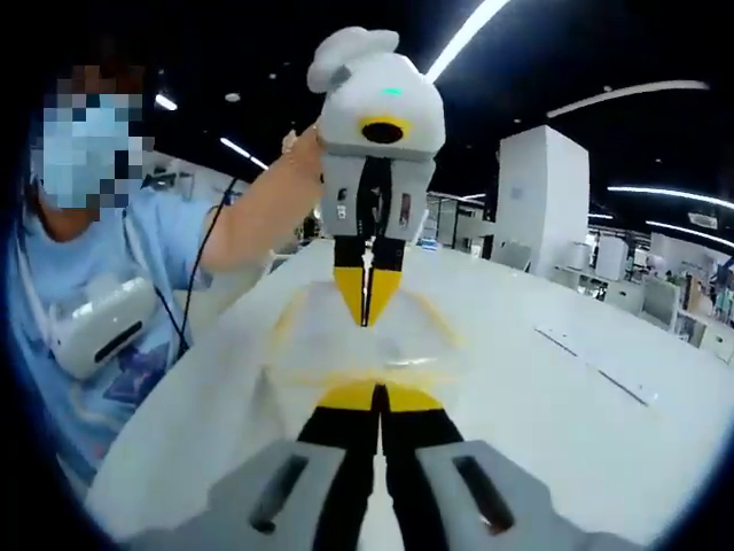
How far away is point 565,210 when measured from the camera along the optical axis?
237.2 cm

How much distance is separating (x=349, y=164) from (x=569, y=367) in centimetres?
37.5

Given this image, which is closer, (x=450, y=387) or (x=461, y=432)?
(x=461, y=432)

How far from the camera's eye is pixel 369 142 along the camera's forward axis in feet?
0.425

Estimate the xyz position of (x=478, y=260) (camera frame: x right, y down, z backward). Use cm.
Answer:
(61.3, -11.8, -142.3)

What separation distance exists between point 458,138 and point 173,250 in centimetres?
448.7

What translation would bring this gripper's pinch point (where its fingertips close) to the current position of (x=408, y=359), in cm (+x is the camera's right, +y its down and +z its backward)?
(2.3, 4.2, -15.2)

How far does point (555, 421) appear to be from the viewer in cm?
15.9

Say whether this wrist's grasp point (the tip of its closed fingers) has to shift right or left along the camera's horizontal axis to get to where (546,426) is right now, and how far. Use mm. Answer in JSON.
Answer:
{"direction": "right", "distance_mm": 146}

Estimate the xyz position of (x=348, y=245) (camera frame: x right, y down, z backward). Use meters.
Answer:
(-0.023, -0.024, -0.168)

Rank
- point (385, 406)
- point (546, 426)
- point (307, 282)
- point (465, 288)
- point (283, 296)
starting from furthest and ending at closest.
1. point (465, 288)
2. point (307, 282)
3. point (283, 296)
4. point (546, 426)
5. point (385, 406)

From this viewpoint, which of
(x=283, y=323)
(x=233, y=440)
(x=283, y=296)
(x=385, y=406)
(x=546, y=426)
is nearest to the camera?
(x=385, y=406)

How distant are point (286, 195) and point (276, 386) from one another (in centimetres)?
20.6

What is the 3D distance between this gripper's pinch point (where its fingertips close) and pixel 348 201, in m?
0.119

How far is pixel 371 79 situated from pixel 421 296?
0.479 meters

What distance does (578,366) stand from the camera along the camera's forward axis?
0.252 meters

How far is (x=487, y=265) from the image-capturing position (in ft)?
3.955

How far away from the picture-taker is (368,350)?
29.4cm

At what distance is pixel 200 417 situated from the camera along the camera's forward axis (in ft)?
0.434

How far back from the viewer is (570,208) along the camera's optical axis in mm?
2378

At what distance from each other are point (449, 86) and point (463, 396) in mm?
3309

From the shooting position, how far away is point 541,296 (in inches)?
25.75

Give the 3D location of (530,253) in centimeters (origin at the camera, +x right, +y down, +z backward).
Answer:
(111.1, -19.1, -154.3)

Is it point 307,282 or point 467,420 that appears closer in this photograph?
point 467,420

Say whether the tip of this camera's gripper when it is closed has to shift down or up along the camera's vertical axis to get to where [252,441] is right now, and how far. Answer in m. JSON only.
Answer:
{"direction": "down", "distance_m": 0.065}

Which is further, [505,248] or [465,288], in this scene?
[505,248]

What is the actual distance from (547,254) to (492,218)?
1360 mm
